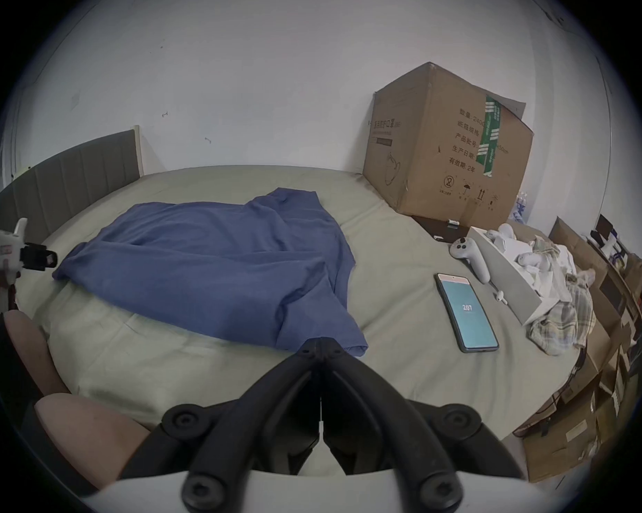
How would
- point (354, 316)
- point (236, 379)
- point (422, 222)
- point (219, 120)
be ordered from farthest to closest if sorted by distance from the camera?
point (219, 120)
point (422, 222)
point (354, 316)
point (236, 379)

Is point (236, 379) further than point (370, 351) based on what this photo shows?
No

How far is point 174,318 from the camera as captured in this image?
0.598 ft

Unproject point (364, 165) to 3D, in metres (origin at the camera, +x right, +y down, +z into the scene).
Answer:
(0.248, -0.519, 1.026)

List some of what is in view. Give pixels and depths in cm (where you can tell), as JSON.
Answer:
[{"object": "white tray", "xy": [509, 279]}, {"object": "phone", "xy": [465, 310], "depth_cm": 25.0}, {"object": "plaid cloth", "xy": [562, 317]}, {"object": "large cardboard box", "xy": [445, 147], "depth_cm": 45.2}]

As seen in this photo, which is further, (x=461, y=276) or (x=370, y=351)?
(x=461, y=276)

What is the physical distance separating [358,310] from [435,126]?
554 mm

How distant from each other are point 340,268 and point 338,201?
1.084ft

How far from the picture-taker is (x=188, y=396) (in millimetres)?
126

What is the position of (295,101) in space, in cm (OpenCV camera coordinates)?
(-13.6, -83.0, 83.7)

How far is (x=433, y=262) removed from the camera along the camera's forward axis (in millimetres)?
367

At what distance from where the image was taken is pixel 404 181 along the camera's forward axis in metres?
0.546

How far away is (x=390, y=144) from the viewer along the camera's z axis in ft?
2.149

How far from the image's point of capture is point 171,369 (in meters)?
0.141

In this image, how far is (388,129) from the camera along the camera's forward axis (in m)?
0.666

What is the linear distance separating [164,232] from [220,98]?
99.0 centimetres

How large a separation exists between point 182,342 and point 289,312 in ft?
0.429

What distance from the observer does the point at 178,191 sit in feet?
1.879
